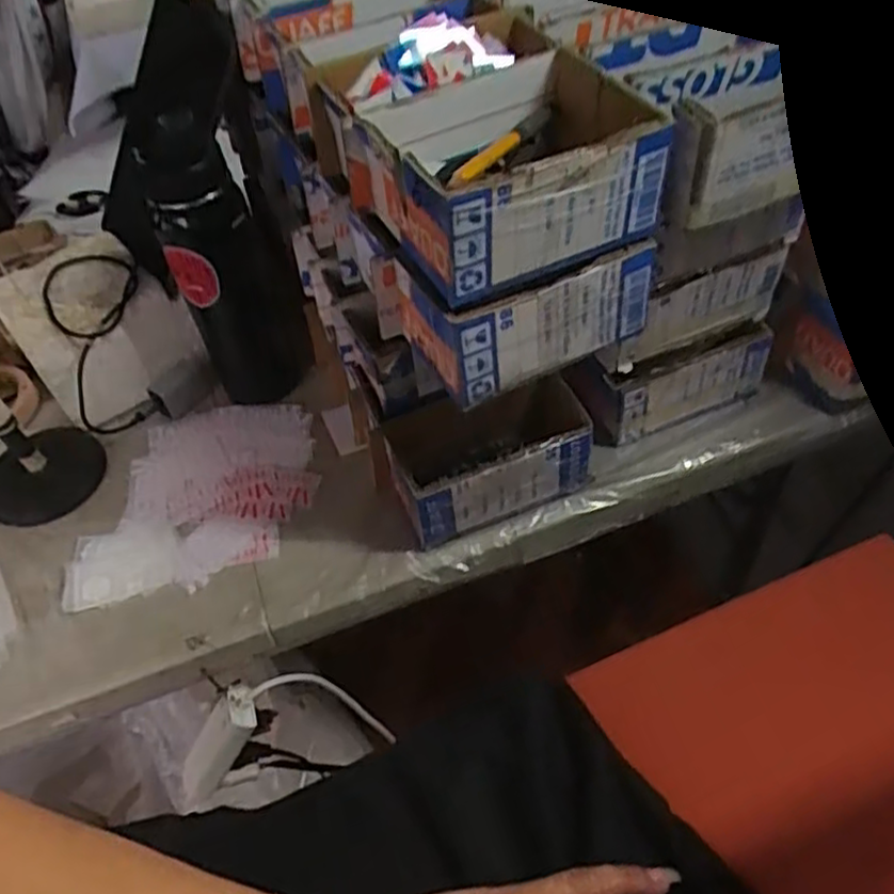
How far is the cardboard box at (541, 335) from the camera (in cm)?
50.9
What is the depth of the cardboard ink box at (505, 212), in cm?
46.8
